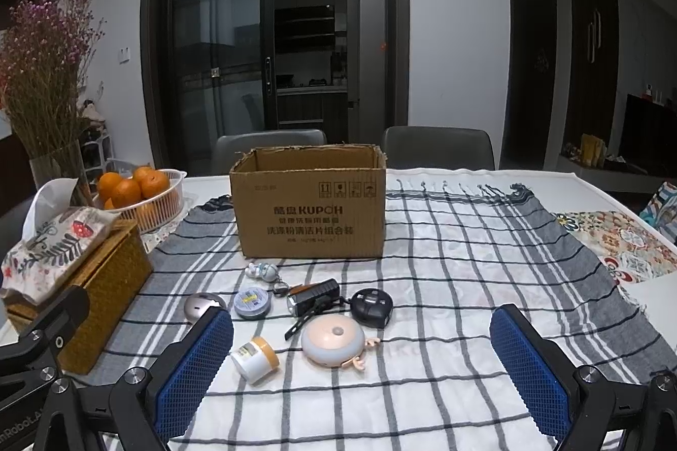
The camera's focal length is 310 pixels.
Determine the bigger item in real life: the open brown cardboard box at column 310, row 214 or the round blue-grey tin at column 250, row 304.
The open brown cardboard box

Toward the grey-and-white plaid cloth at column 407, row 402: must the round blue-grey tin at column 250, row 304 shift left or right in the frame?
Right

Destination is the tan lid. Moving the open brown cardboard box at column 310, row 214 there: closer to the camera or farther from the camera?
Closer

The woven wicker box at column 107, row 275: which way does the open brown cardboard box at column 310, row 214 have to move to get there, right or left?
Left

